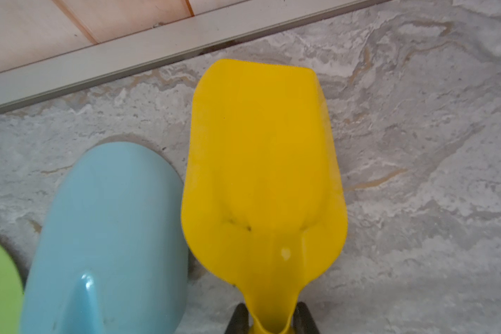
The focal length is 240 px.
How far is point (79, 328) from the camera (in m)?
0.088
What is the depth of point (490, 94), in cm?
12.1
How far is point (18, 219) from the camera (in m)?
0.117
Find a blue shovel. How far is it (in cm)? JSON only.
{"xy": [105, 288], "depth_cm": 9.1}
